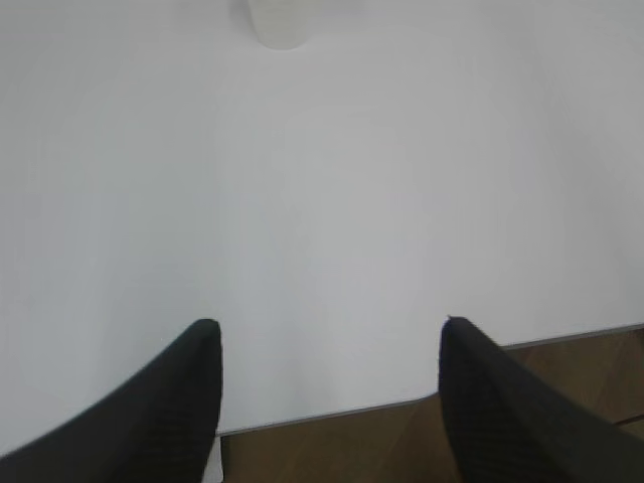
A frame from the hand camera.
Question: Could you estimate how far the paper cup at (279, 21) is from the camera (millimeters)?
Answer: 431

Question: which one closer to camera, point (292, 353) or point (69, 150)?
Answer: point (292, 353)

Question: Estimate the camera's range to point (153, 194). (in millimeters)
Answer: 389

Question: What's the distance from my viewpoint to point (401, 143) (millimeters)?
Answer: 416

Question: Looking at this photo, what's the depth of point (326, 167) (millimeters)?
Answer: 404

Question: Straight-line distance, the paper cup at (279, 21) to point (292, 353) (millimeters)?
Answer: 281

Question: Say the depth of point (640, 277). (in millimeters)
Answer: 362

